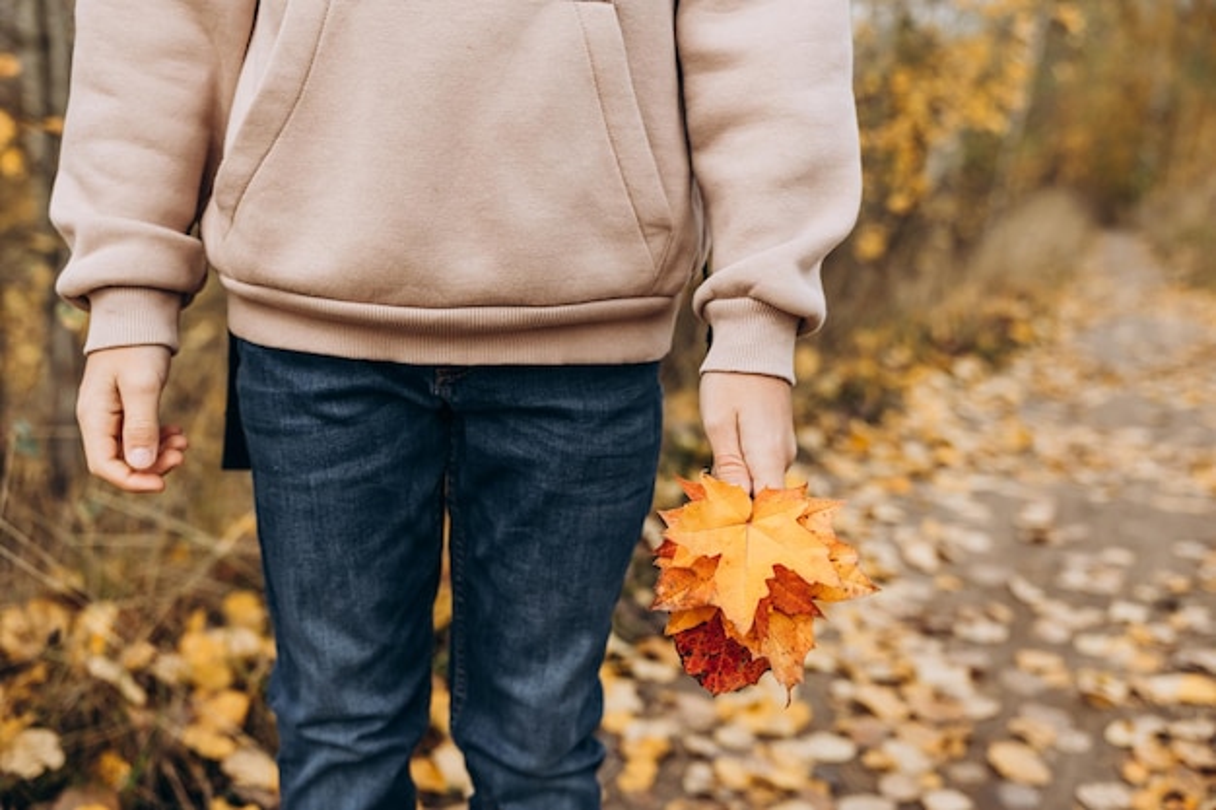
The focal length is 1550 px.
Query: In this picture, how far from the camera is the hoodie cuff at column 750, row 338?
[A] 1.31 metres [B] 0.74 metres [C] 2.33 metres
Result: A
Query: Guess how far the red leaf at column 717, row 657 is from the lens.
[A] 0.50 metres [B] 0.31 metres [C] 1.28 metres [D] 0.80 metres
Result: C
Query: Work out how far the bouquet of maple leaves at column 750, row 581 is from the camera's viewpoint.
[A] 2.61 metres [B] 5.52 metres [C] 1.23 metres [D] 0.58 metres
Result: C
